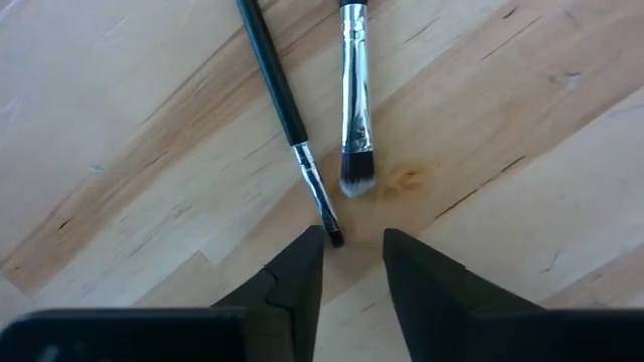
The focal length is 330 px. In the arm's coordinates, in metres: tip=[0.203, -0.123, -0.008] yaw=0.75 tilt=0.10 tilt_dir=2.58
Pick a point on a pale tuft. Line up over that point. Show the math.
Pale tuft: pixel (357, 186)
Spot straight below the gripper: (355, 240)
Offset right in the image ≈ 0.000 m
Offset up in the image ≈ 0.021 m
Image right, in the arm's axes = (cos(yaw), sin(yaw)) = (cos(0.75), sin(0.75)) = (0.732, 0.682)
Image up, in the arm's axes = (-sin(yaw), cos(yaw)) = (-0.682, 0.732)
Move = offset right × image right + offset up × image up = 0.000 × (0.732, 0.682) + 0.021 × (-0.682, 0.732) = (-0.014, 0.015) m
Target = tip + move = (0.203, -0.123) + (-0.014, 0.015) = (0.189, -0.108) m
Length of the move = √((-0.014)² + 0.015²) = 0.021 m
Lined up already (within 0.02 m)? 0.021 ≥ 0.02, so no
